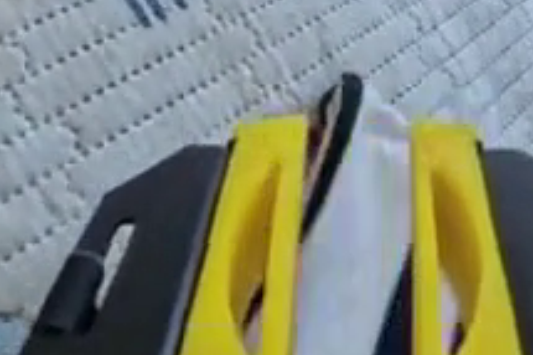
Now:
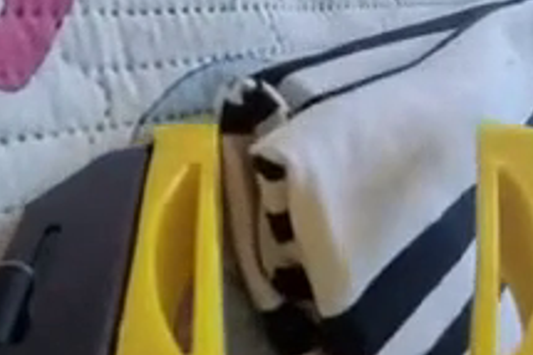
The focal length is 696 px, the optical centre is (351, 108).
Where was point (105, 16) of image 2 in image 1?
out of view
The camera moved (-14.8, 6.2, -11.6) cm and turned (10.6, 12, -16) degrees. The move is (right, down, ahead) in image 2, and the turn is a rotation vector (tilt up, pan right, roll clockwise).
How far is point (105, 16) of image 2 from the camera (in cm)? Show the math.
Same point in image 1: out of view, so can't triangulate
Depth by eye: about 16.7 cm
